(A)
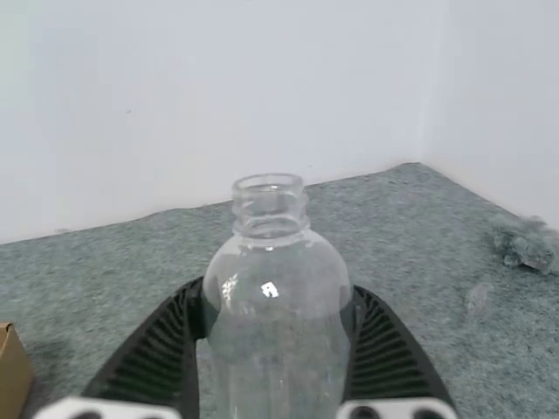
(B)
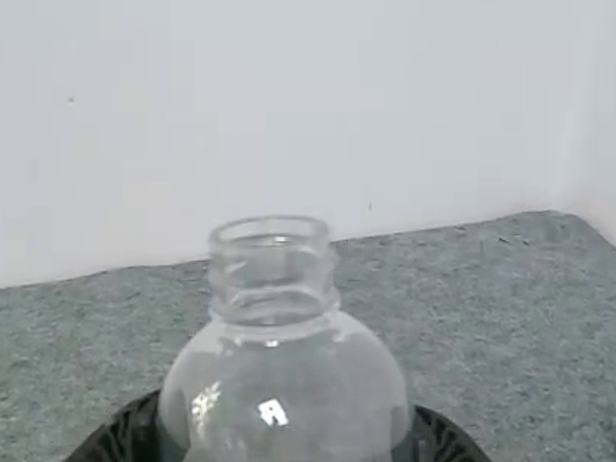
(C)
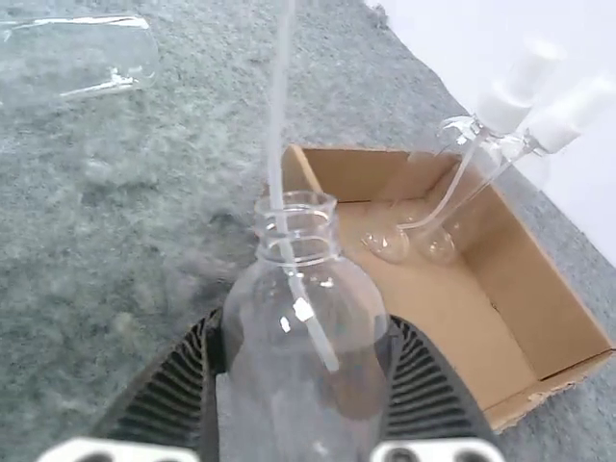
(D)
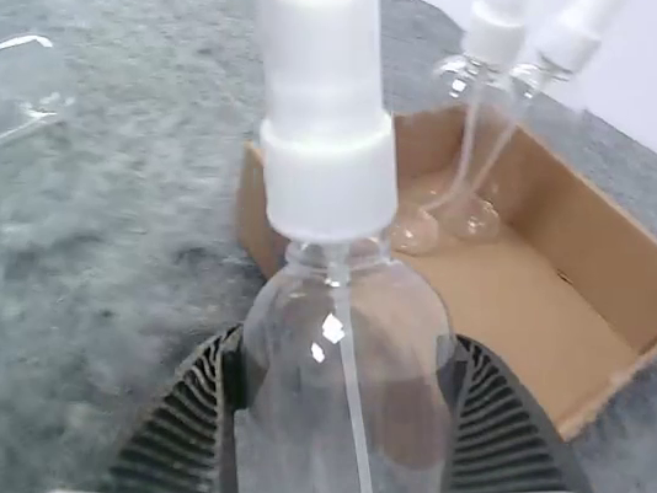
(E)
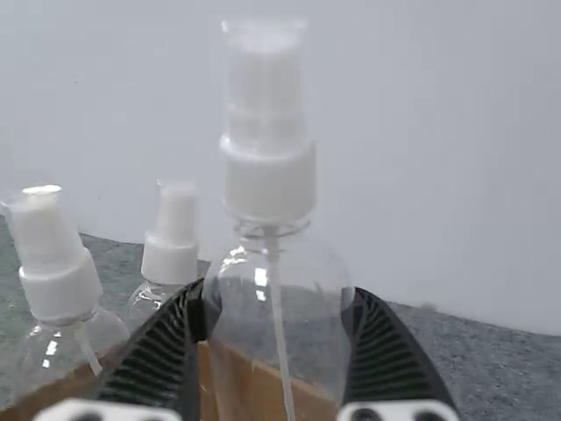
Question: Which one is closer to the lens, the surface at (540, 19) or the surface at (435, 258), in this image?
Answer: I'd say the surface at (540, 19).

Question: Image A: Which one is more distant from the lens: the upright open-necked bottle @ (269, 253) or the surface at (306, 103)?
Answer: the surface at (306, 103)

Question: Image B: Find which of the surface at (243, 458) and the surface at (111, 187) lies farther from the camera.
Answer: The farther one is the surface at (111, 187).

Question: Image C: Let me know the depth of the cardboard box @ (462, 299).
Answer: Around 12 inches.

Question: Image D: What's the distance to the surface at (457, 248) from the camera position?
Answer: The depth is 12 inches.

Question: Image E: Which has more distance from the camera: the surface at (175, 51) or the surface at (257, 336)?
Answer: The surface at (175, 51), it's more distant.

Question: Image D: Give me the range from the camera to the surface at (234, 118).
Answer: The surface at (234, 118) sits about 13 inches away.

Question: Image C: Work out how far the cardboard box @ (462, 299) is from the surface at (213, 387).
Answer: approx 9 inches

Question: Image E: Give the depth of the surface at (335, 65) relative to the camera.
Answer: 13 inches from the camera.

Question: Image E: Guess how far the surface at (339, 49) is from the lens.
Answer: 13 inches.

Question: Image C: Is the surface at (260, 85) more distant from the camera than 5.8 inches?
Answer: yes

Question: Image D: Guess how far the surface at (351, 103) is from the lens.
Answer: Close to 4 inches.

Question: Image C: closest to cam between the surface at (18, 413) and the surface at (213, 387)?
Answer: the surface at (213, 387)

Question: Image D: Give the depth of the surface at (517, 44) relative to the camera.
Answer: 8 inches.

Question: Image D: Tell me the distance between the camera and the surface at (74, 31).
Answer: The depth is 14 inches.

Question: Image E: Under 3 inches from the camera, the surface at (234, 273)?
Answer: no

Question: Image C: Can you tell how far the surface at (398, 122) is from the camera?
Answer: I'd estimate 16 inches.

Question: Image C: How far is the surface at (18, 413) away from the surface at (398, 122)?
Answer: It comes to 14 inches.

